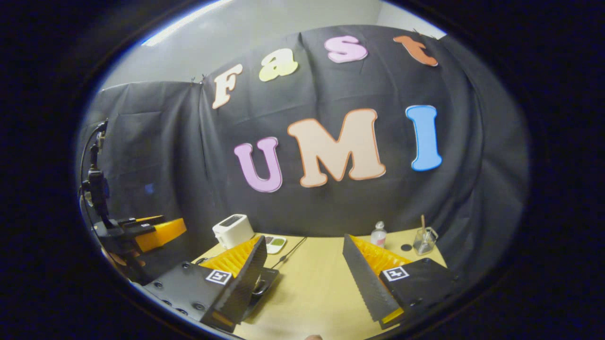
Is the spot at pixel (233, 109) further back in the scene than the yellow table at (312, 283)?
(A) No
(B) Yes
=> B
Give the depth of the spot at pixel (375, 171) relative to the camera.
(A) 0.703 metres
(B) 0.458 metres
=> B
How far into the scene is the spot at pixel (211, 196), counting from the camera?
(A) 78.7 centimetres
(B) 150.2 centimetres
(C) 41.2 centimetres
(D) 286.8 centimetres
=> A
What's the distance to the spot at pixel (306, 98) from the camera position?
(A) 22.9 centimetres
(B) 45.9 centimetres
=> B
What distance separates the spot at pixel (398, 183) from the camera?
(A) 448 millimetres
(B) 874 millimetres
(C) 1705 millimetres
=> A
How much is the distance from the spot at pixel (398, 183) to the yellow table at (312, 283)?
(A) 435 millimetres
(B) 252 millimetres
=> A
